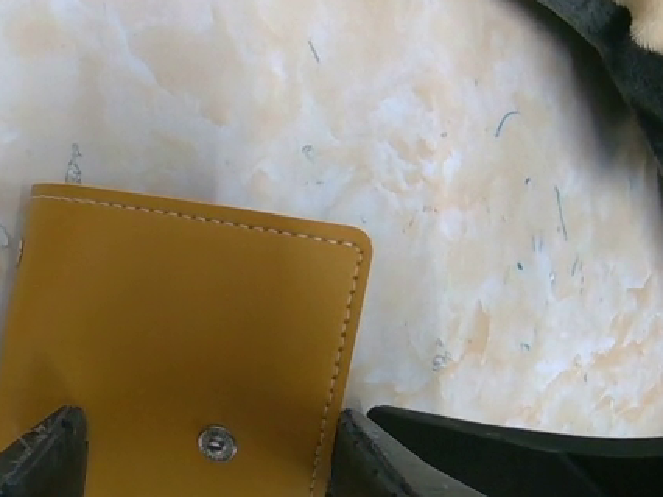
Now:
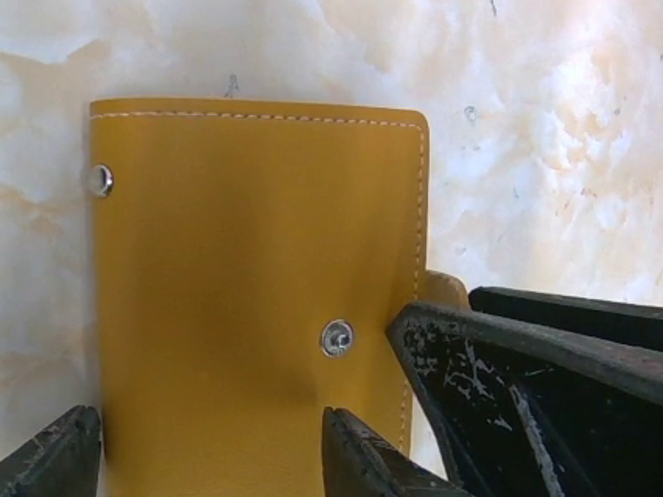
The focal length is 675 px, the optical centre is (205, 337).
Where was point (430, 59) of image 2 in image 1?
[263, 108]
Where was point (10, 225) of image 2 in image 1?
out of view
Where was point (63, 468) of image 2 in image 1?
on the gripper
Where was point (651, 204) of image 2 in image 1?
[488, 213]
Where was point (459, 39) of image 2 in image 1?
[288, 87]
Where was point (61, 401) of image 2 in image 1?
out of view
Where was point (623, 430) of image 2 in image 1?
moved
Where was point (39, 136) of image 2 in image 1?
out of view
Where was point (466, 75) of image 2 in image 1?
[299, 118]
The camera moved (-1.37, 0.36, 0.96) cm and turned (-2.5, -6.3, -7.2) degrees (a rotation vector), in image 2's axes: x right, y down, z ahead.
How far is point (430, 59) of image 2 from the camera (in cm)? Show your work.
Match in image 1: (263, 108)
Lens distortion: small
Without the rotation = (263, 108) rotated by (2.5, 6.3, 7.2) degrees = (372, 84)
Disparity in x = 372 − 430 = -58 px
Pixels from centre = 372 − 205 = 167 px
Depth = (focal length × move right − pixels from centre × move ahead) / disparity = (675 × (-1.37) − 167 × 0.96) / (-58) = (-924.75 − 160.32) / (-58) = -1085.07 / (-58) = 18.7 cm
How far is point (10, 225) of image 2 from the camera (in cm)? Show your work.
Match in image 1: out of view, so can't triangulate
Depth by eye ≈ 13.9 cm
